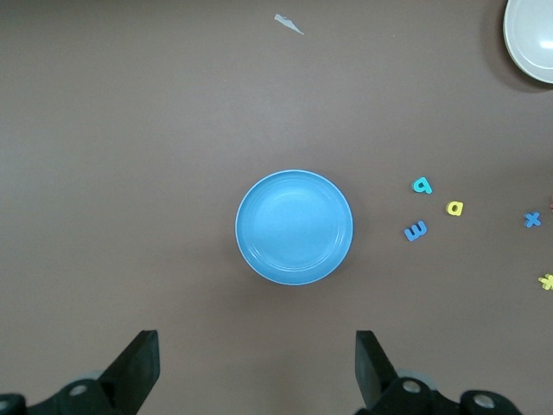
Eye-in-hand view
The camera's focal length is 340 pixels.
Q1. Which side would I find the blue plate at [294, 226] on relative to my fingers, left or right? Reply in plain English.
A1. With the gripper as reference, the blue plate at [294, 226] sits to the right.

Q2. What is the remaining forward travel for the fingers to reach the blue plate at [294, 226] in inches? Reply in plain English.
A2. The axial distance from the jaws to the blue plate at [294, 226] is 16.5 in.

